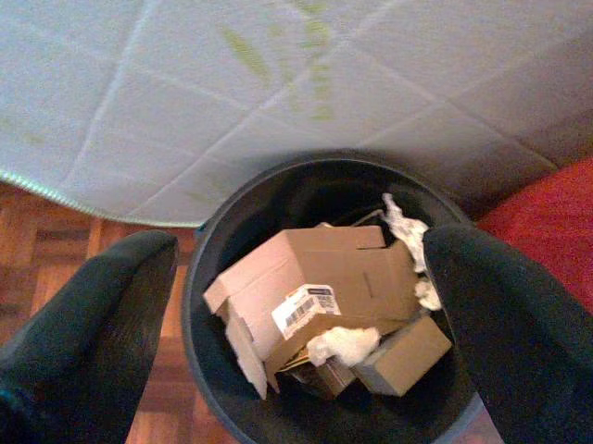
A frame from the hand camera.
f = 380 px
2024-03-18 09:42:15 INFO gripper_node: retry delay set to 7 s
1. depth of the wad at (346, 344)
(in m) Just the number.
0.463
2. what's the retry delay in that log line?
7 s
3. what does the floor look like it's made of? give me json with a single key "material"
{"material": "wood"}
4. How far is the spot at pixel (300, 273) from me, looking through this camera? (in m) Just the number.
0.458
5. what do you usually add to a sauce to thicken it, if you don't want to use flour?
cornstarch
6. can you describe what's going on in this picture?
the camera is looking down into a round black bin holding opened cardboard packaging and some crumpled white tissue. two dark gripper fingers reach in from the left and right. around the bin there's a pale quilted surface with green lettering, a wooden floor and something red on the right.
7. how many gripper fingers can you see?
two
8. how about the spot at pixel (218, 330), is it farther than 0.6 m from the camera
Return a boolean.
false
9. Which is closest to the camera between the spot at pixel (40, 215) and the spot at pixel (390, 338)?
spot at pixel (390, 338)
